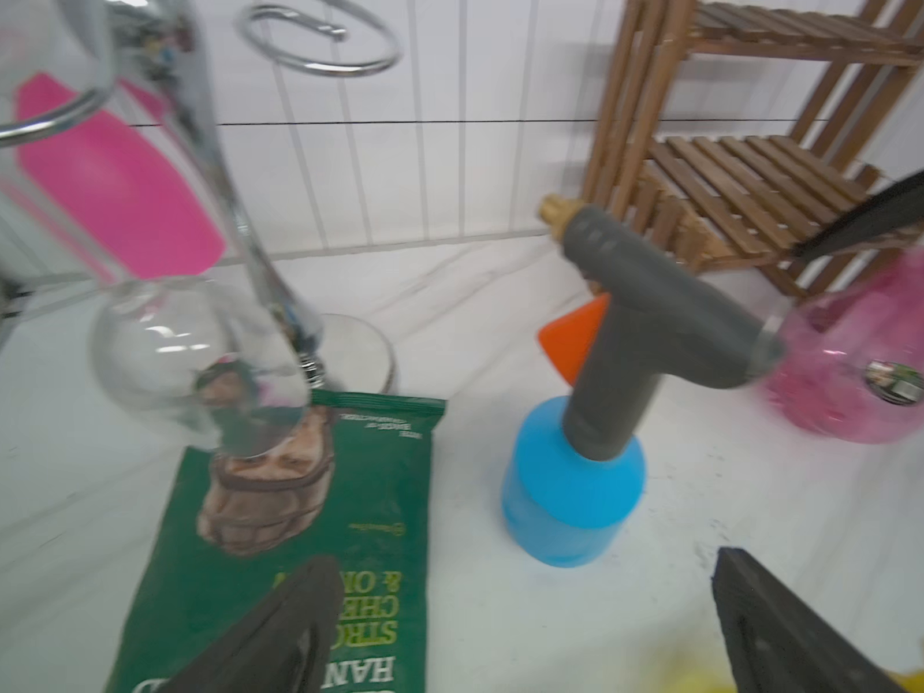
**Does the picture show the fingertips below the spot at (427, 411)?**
Yes.

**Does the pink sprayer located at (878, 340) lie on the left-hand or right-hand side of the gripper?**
Right.

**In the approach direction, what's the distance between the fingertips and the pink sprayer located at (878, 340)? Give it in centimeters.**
About 23.1cm.

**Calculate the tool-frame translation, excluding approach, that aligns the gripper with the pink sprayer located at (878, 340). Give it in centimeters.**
You'd move 30.8cm right and 5.3cm down.

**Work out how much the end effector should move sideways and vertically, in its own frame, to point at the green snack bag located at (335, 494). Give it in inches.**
Move the gripper 4.6in left and 4.3in down.

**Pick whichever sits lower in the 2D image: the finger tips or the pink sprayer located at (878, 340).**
The finger tips are lower in the 2D image.

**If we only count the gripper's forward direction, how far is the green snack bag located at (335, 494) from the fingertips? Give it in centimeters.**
Estimated 12.7cm.

